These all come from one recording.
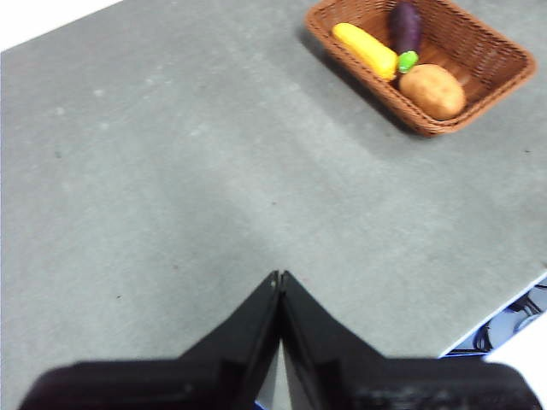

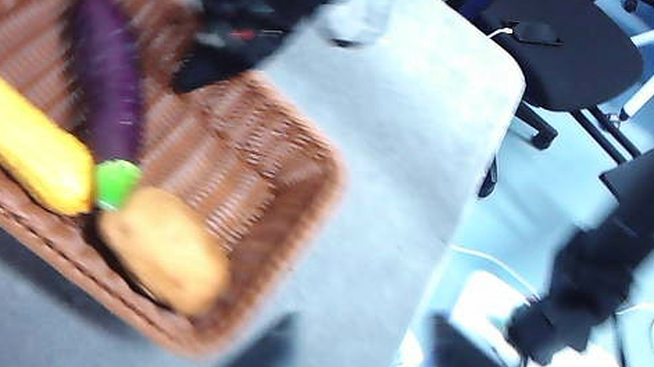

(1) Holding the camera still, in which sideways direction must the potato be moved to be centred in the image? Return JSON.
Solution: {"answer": "right"}
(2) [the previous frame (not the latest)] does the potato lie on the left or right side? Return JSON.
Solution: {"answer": "right"}
